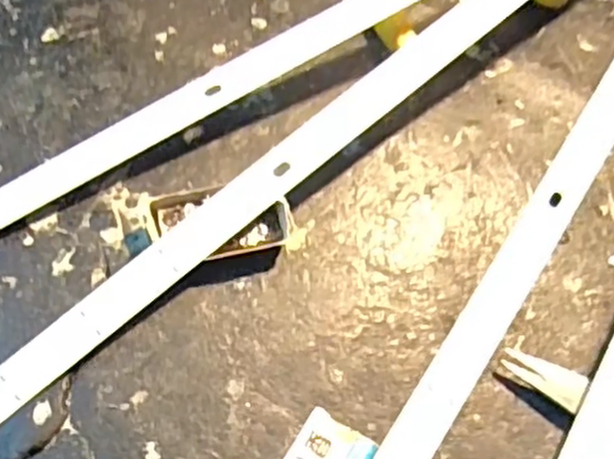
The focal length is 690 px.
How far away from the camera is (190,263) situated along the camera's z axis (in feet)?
0.770

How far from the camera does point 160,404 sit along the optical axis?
0.215 m

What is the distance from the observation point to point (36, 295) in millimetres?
229

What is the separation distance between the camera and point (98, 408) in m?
0.211

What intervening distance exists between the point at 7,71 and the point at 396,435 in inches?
8.39

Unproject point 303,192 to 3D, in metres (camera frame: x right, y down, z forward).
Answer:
(-0.003, -0.013, 0.267)

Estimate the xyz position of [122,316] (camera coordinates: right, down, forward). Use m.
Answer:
(-0.062, 0.029, 0.224)

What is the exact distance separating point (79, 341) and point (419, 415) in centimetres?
11.2

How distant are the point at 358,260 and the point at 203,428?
83 mm

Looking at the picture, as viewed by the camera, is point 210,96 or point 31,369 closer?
point 31,369

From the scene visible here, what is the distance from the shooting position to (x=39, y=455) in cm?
20.1

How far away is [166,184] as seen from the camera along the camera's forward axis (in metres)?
0.262

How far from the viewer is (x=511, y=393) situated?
0.237 metres

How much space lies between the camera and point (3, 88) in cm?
27.9

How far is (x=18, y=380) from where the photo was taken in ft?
0.685

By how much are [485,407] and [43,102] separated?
8.02 inches

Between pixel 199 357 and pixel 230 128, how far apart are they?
0.099m

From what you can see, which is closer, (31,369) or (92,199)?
(31,369)

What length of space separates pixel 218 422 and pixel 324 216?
0.289ft

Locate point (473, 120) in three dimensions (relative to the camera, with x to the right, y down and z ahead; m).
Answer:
(0.063, -0.041, 0.298)

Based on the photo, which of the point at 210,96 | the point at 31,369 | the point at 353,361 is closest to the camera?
the point at 31,369

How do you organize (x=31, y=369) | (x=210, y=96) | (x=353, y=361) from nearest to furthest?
(x=31, y=369) < (x=353, y=361) < (x=210, y=96)

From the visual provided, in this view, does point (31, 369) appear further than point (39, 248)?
No
